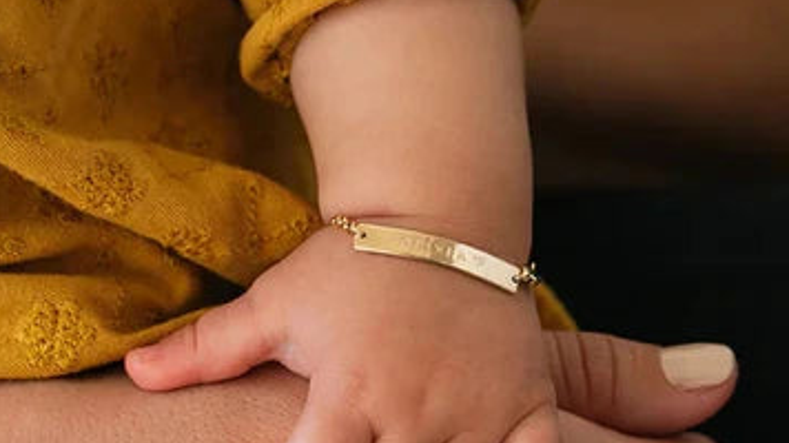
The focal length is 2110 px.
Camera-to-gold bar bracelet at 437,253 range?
375 mm
